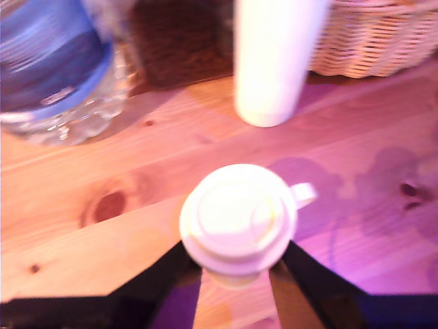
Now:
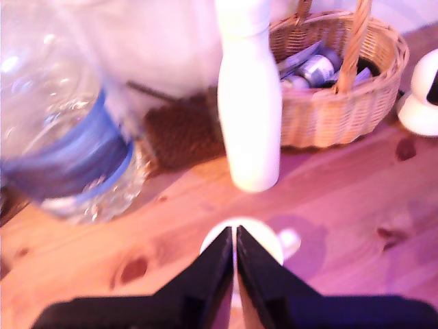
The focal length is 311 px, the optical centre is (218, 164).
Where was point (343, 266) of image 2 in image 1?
[355, 223]
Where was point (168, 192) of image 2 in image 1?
[156, 116]
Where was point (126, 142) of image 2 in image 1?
[103, 41]
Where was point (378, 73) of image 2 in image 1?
out of view
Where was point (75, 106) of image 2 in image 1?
out of view
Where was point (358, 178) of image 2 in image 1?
[389, 122]
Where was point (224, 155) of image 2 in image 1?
[229, 76]
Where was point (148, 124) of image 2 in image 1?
[135, 20]
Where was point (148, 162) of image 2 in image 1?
[132, 74]
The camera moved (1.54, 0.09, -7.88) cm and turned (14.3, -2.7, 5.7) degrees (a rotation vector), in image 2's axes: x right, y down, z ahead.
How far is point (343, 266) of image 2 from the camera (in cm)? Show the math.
In image 1: (355, 223)
Lens distortion: small
Corrected for the turn = (355, 223) rotated by (-14.3, 2.7, -5.7) degrees = (395, 295)
Parallax in x = 395 - 343 = 52 px
Pixels from centre = 395 - 218 = 177 px
Depth = (focal length · move right - pixels from centre · move ahead) / parallax = (311 · 1.54 - 177 · (-7.88)) / 52 = (478.94 - (-1394.76)) / 52 = 1873.7 / 52 = 36.0 cm
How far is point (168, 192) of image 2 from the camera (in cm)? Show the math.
In image 1: (156, 116)
Lens distortion: small
Corrected for the turn = (156, 116) rotated by (-14.3, 2.7, -5.7) degrees = (171, 200)
Parallax in y = 200 - 192 = 8 px, too small to triangulate
Estimated depth ≈ 44.9 cm
